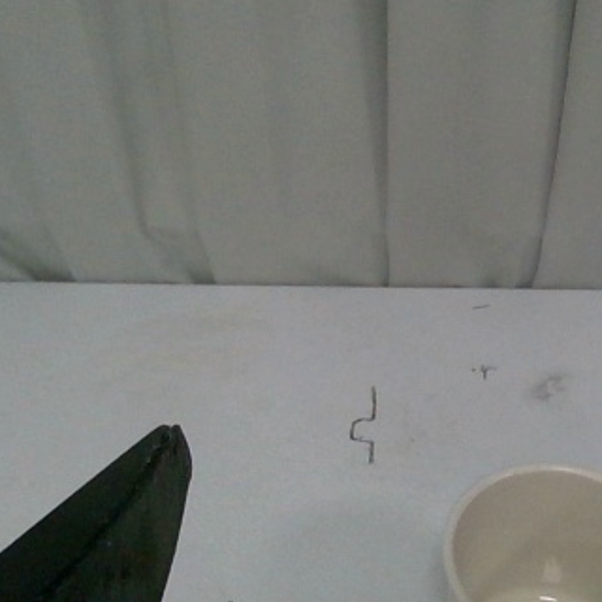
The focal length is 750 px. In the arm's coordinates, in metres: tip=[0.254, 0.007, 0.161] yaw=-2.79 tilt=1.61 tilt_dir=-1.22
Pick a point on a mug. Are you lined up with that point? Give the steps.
Mug: pixel (565, 569)
Spot straight below the gripper: below the picture
Offset right in the picture ≈ 0.072 m
Offset up in the picture ≈ 0.172 m
Picture right, in the arm's axes = (cos(yaw), sin(yaw)) = (cos(-2.79), sin(-2.79)) = (-0.939, -0.344)
Picture up, in the arm's axes = (-sin(yaw), cos(yaw)) = (0.344, -0.939)
Move = offset right × picture right + offset up × picture up = 0.072 × (-0.939, -0.344) + 0.172 × (0.344, -0.939) = (-0.008, -0.186) m
Goal = tip + move = (0.254, 0.007) + (-0.008, -0.186) = (0.246, -0.179) m
Length of the move = √((-0.008)² + (-0.186)²) = 0.186 m
Lined up (within 0.02 m)? 0.186 ≥ 0.02, so no
